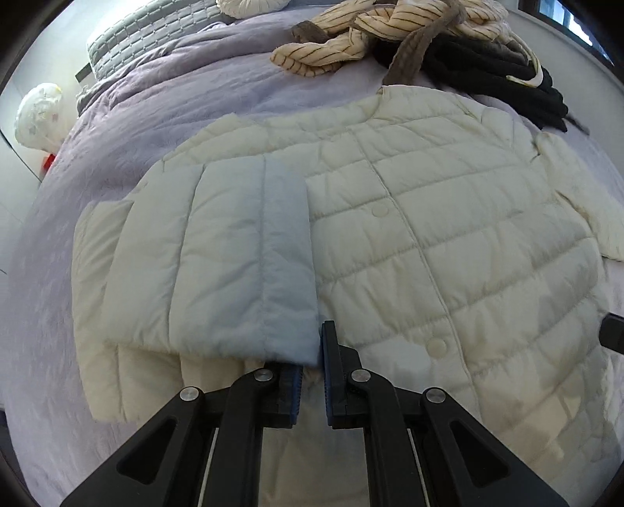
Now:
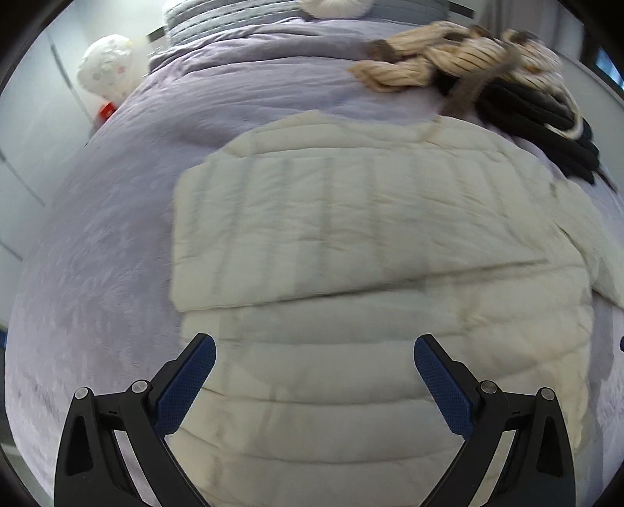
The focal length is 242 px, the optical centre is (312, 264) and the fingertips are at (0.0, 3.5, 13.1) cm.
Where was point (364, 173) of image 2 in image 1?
[297, 176]
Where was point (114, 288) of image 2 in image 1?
[70, 377]
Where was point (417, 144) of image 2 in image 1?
[363, 124]
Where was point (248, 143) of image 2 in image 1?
[157, 175]
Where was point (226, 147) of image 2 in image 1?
[138, 184]
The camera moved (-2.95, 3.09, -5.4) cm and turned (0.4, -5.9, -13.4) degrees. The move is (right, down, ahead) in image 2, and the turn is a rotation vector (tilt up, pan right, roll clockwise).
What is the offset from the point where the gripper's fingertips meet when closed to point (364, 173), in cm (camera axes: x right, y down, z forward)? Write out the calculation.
Match in image 1: (297, 176)
Lens distortion: too large to triangulate
Estimated depth ≈ 21.3 cm
Right of the camera ≈ 4.9 cm
Down from the camera ≈ -8.6 cm
Offset = (right, down, depth) − fingertips = (4.9, -8.6, 21.3) − (0.0, 3.5, 13.1) = (4.9, -12.1, 8.2) cm
Between the fingers? no
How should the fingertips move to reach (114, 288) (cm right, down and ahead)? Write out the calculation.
Match in image 1: (70, 377)
Lens distortion: too large to triangulate
Estimated depth ≈ 21.4 cm
Right of the camera ≈ -23.6 cm
Down from the camera ≈ 2.8 cm
Offset = (right, down, depth) − fingertips = (-23.6, 2.8, 21.4) − (0.0, 3.5, 13.1) = (-23.6, -0.7, 8.3) cm
Between the fingers? no
